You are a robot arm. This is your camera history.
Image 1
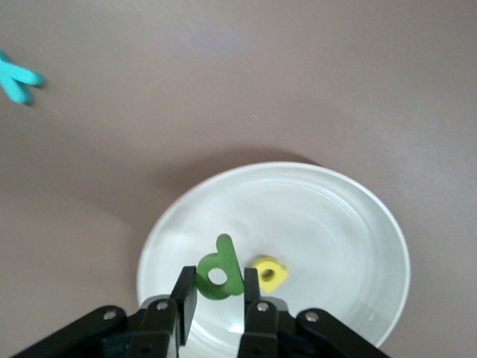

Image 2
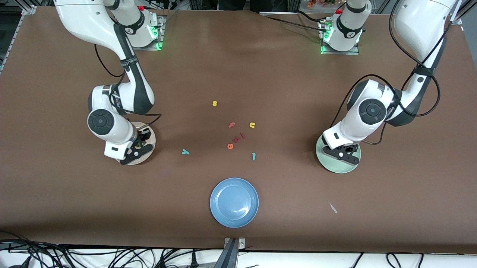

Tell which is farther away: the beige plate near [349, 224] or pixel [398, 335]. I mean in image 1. pixel [398, 335]
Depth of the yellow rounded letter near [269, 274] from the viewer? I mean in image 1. 22.8 centimeters
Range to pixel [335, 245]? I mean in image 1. 22.4 centimeters
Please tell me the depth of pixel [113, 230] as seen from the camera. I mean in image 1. 22.2 centimeters
